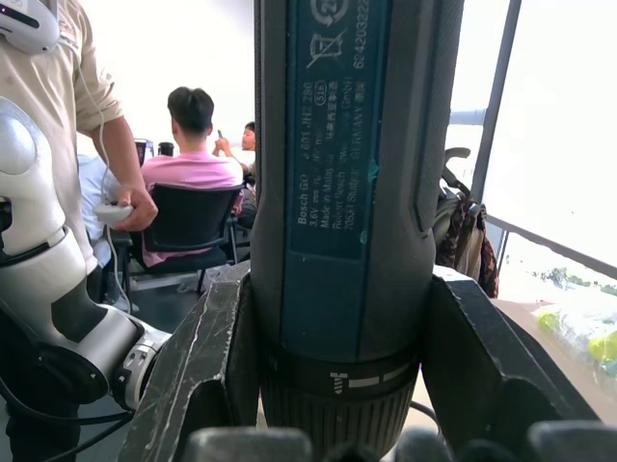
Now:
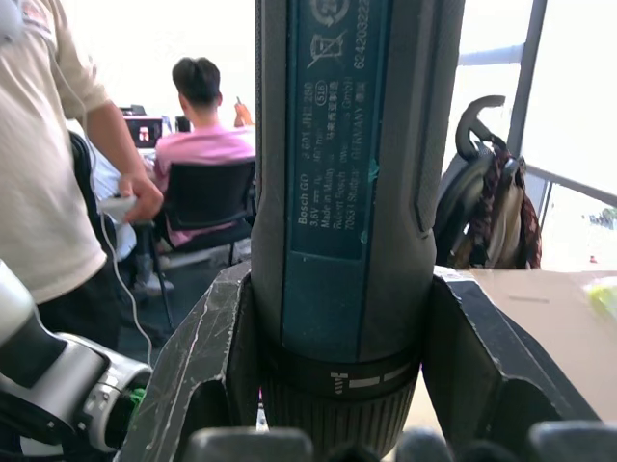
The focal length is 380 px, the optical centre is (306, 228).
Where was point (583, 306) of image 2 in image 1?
[533, 329]
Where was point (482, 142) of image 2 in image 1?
[449, 189]
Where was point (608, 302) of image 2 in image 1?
[553, 325]
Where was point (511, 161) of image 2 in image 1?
[474, 205]
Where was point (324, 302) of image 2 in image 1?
on the gripper
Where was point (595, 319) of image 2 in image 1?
[542, 338]
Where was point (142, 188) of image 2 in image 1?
[139, 199]
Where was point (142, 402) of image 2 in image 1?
on the gripper
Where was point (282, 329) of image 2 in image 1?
on the gripper
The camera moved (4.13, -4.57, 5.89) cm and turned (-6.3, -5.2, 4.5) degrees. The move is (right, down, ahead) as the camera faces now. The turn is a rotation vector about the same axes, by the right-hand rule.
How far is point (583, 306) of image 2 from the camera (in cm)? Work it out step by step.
Match in image 1: (533, 329)
Lens distortion: small
Without the rotation = (533, 329) rotated by (6.3, 5.2, -4.5) degrees = (583, 270)
Shift in y = 270 - 306 = -36 px
Pixels from centre = 270 - 228 = 42 px
Depth = (focal length * move down - pixels from centre * move ahead) / shift = (380 * (-4.57) - 42 * 5.89) / (-36) = (-1736.6 - 247.38) / (-36) = -1983.98 / (-36) = 55.1 cm
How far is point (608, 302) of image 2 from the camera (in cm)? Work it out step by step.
Match in image 1: (553, 325)
Lens distortion: too large to triangulate
Depth ≈ 51.9 cm
